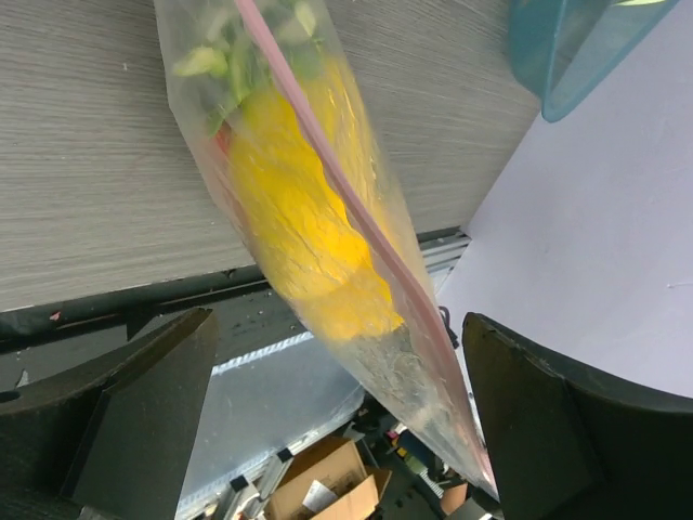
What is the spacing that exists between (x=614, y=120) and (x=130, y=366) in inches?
29.95

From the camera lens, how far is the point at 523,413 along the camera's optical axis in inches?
3.73

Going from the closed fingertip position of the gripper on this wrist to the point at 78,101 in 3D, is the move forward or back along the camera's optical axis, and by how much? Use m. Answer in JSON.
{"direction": "forward", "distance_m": 0.083}

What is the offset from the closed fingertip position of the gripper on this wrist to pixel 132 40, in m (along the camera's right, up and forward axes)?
(-0.115, 0.140, 0.082)

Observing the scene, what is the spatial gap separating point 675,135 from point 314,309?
0.66m

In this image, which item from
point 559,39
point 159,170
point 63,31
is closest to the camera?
point 63,31

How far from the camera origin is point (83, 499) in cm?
7.2

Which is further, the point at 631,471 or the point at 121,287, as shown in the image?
the point at 121,287

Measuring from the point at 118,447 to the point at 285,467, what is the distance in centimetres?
92.8

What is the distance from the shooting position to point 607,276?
2.265 feet

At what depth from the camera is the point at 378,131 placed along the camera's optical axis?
427 mm

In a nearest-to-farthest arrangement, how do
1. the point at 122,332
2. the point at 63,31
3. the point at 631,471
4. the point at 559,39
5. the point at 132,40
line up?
the point at 631,471
the point at 63,31
the point at 132,40
the point at 122,332
the point at 559,39

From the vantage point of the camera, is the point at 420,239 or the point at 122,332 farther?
the point at 420,239

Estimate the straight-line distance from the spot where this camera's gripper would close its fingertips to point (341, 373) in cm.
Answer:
71.1

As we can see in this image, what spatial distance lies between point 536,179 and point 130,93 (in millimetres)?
675

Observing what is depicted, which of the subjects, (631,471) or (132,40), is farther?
(132,40)

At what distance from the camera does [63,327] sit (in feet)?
1.09

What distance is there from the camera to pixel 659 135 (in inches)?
24.18

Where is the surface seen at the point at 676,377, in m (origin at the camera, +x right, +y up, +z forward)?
(0.506, -0.177, 0.647)

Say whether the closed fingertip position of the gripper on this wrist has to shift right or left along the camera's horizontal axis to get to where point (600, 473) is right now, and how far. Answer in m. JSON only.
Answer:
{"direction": "right", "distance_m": 0.044}

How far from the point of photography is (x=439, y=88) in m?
0.45

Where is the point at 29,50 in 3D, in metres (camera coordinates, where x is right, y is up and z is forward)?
(-0.155, 0.103, 0.205)

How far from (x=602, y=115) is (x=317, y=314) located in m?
0.66

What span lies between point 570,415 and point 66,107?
273 millimetres

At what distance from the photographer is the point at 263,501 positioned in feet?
3.10

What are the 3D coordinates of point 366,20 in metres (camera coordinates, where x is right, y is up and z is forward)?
(0.015, 0.189, 0.329)

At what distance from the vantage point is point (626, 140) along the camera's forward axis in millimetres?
643
